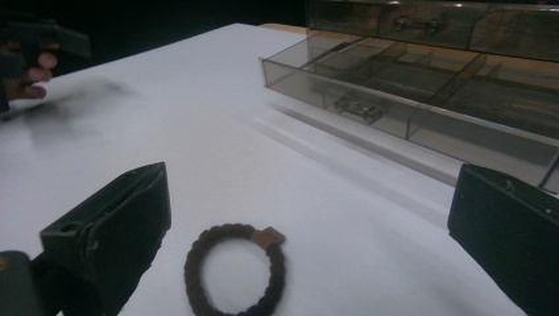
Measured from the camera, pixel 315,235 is 18 cm away.
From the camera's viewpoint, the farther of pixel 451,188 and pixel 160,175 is pixel 451,188.
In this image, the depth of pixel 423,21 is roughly 21 cm.
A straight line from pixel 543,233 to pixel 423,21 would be 20 cm long.
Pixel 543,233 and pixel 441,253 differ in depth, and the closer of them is pixel 543,233.
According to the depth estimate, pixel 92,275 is 6 cm from the camera.
